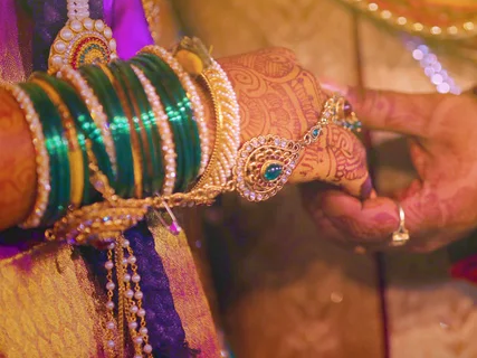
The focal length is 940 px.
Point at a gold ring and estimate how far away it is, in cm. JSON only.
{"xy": [401, 231], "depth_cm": 52.3}
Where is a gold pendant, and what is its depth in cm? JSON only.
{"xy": [266, 166], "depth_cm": 42.9}
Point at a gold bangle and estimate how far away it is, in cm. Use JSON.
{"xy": [221, 112], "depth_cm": 41.7}
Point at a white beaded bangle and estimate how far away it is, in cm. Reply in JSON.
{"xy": [191, 97], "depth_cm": 40.7}
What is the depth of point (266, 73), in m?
0.458
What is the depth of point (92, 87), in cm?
39.0
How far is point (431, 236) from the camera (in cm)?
54.2
